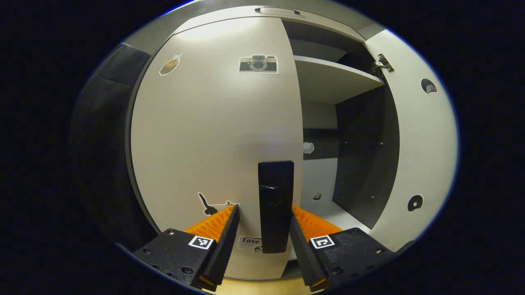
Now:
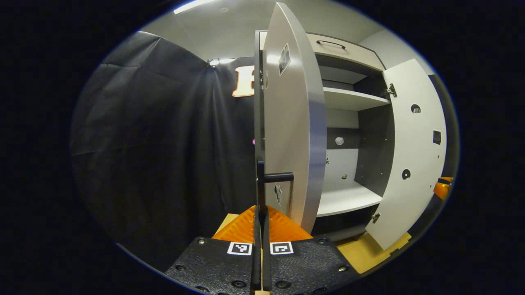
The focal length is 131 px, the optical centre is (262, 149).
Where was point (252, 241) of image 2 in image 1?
on the gripper
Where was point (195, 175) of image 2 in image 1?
hidden
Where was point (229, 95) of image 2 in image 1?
hidden
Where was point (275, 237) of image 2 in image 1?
on the gripper
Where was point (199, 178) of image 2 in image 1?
hidden
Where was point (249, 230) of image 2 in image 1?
on the gripper
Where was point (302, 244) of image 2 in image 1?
on the gripper
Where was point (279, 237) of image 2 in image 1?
on the gripper
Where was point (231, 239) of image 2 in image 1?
on the gripper
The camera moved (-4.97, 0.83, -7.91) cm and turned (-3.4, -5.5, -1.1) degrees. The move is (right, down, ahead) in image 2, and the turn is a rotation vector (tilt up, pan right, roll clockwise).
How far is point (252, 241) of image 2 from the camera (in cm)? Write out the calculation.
In image 1: it moves with the camera, so can't triangulate
Depth by eye: about 6.9 cm
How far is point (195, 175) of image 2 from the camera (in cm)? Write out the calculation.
In image 1: hidden, so can't triangulate
Depth by eye: about 74.0 cm
